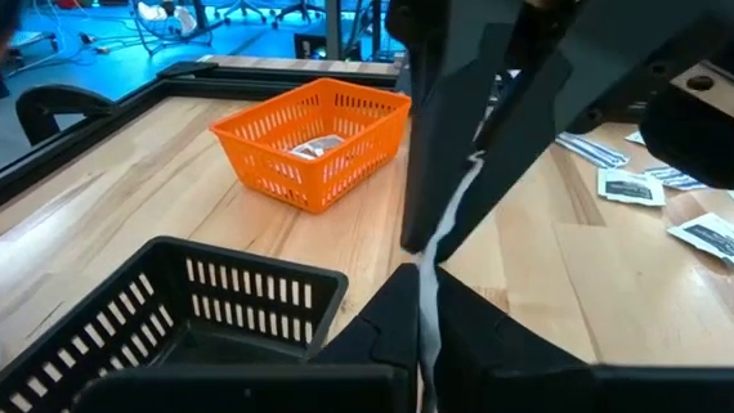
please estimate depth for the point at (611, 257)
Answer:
29.8 cm
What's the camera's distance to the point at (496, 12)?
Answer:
8.9 cm
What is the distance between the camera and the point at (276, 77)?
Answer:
59.5 cm
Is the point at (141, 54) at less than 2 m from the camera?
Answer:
No
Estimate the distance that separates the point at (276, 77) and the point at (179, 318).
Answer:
43.0 cm
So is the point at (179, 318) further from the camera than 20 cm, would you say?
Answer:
Yes
